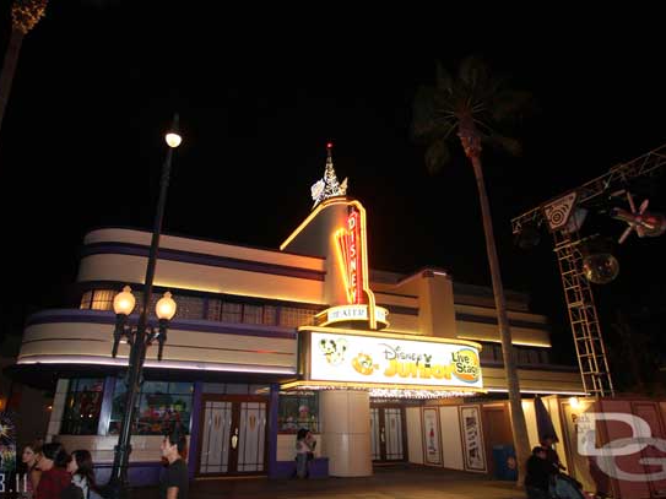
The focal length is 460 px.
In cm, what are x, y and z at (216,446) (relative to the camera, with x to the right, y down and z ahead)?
(-453, 767, 1759)

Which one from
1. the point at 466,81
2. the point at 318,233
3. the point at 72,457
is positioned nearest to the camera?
the point at 72,457

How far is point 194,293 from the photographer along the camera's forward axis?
18.4m

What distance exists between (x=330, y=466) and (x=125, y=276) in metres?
10.9

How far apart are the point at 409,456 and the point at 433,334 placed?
257 inches

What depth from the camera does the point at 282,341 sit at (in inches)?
718

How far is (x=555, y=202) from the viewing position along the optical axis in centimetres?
1833

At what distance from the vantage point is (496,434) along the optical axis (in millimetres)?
19052

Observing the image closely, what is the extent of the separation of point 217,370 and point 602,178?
15576 mm

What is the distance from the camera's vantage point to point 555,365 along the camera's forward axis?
25985 millimetres

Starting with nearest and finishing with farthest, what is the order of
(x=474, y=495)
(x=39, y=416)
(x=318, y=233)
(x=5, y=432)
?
(x=5, y=432), (x=474, y=495), (x=318, y=233), (x=39, y=416)

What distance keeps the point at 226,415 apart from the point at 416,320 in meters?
10.5

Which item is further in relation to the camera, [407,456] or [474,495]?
[407,456]

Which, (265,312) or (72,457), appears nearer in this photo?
(72,457)

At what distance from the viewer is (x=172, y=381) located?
17.6m

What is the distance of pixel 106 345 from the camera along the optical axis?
1553 centimetres

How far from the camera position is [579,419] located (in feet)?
52.0

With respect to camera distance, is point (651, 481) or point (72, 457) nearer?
point (72, 457)

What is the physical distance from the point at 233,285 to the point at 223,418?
5331 millimetres

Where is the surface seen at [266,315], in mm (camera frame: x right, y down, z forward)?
(-2862, 2852, 19569)

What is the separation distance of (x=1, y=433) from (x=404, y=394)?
14655mm

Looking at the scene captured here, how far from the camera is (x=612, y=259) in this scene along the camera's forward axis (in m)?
15.4

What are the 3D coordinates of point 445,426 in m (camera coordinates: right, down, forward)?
(5.23, 8.22, 21.44)
